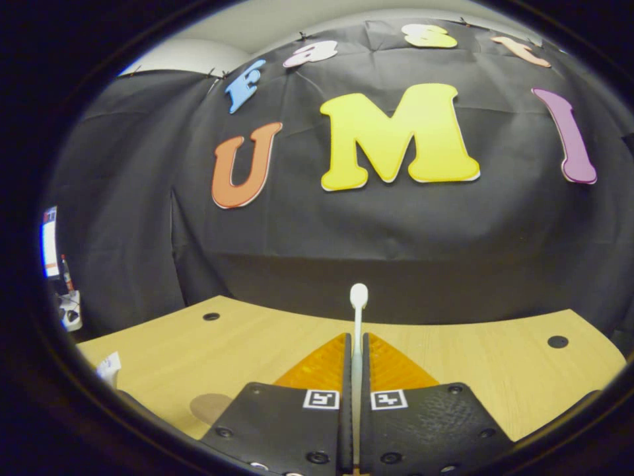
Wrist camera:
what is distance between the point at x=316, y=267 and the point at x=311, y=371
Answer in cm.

38.2cm.

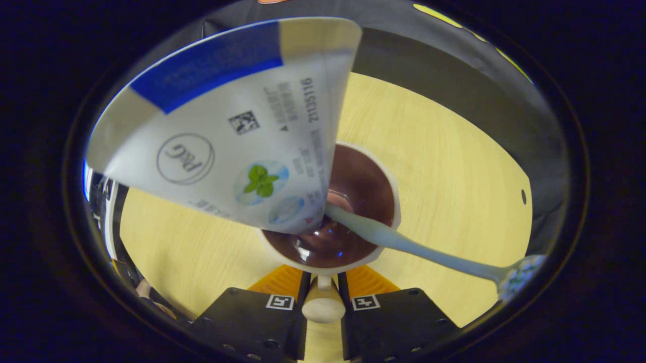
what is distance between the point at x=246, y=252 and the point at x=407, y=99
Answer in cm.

39.4cm.

